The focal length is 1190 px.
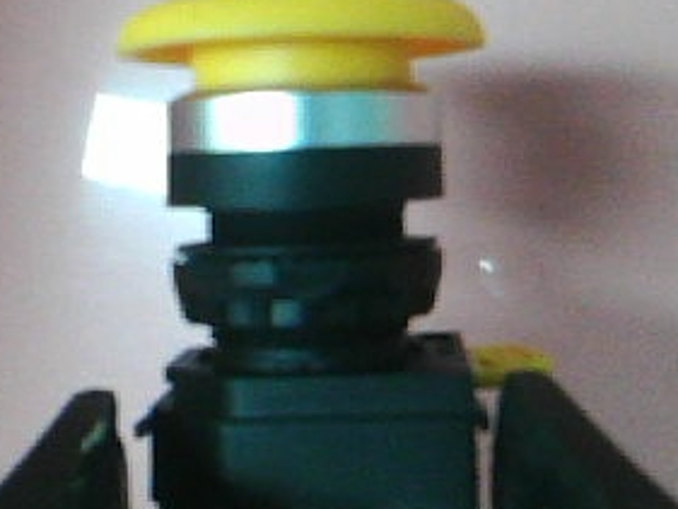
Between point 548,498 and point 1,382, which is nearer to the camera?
point 548,498

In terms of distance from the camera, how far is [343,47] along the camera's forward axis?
106mm

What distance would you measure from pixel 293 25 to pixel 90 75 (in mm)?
106

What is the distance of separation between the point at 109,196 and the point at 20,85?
0.98 inches

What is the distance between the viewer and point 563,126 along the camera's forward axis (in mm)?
193

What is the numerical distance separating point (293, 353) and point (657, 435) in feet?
0.36

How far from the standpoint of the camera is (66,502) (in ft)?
0.31

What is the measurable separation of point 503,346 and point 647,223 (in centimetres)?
3.1

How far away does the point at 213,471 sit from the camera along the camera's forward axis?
97 mm

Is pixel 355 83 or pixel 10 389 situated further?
pixel 10 389

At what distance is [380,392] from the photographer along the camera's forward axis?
101 millimetres

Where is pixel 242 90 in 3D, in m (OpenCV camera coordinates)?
(-0.009, -0.015, 0.105)

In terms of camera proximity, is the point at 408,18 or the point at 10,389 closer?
the point at 408,18

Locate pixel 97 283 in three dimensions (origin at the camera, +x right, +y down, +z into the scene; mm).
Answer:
(-41, 5, 204)

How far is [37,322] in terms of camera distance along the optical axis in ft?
0.68

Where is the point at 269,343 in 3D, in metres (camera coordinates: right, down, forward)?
(-0.006, 0.008, 0.104)

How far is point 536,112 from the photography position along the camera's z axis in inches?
7.63

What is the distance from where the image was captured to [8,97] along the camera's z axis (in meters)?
0.20

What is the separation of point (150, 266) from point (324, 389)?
0.11 meters

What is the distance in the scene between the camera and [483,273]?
197mm

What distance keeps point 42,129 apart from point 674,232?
10.7cm
